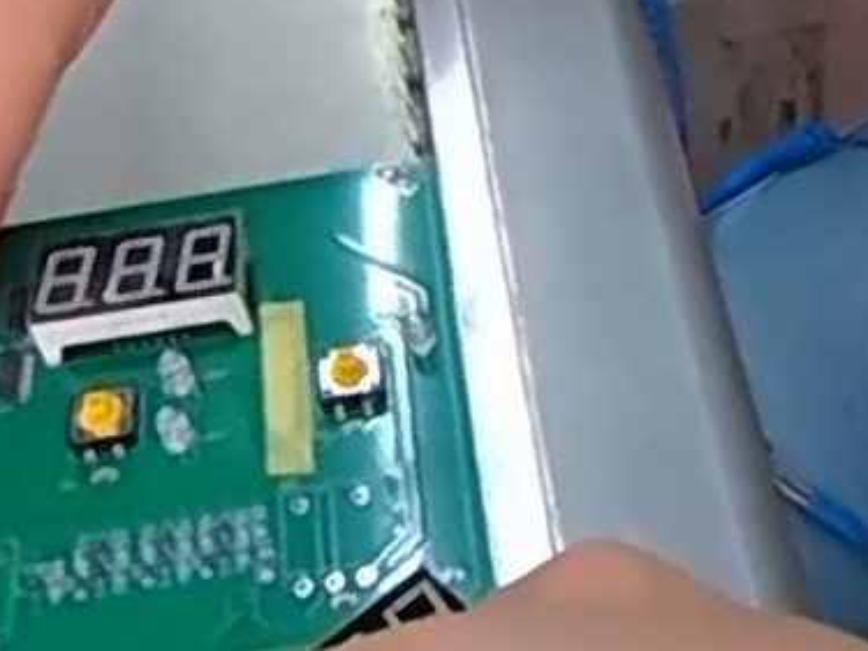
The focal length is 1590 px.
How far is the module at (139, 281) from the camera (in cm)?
29.7
